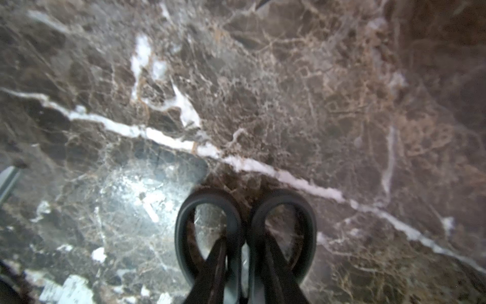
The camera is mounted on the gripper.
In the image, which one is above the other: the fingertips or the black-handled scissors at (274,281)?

The fingertips.

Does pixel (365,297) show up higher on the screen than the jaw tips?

No.

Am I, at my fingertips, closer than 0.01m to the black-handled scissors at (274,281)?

No.

